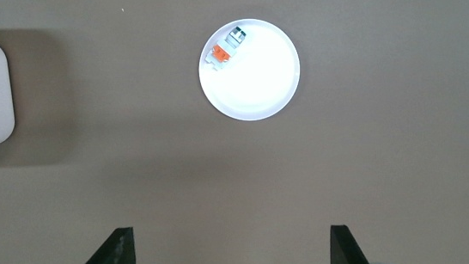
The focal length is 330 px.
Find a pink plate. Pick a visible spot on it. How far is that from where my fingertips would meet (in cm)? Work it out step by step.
Where the fingertips would meet: pixel (232, 232), depth ≈ 16.4 cm
Pink plate: pixel (265, 84), depth ≈ 62.7 cm
Ahead = object depth - fingertip depth = 62.7 - 16.4 = 46.3 cm
Right of the fingertips ≈ 3.2 cm
Down from the fingertips ≈ -11.0 cm
Distance = sqrt(ahead^2 + right^2 + down^2) = sqrt(46.3^2 + 3.2^2 + (-11.0)^2) = 47.7 cm
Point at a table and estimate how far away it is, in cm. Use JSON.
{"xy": [233, 241], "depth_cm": 66.8}
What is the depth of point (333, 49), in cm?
62.4
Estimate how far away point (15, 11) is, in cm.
60.5
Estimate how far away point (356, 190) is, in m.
0.66
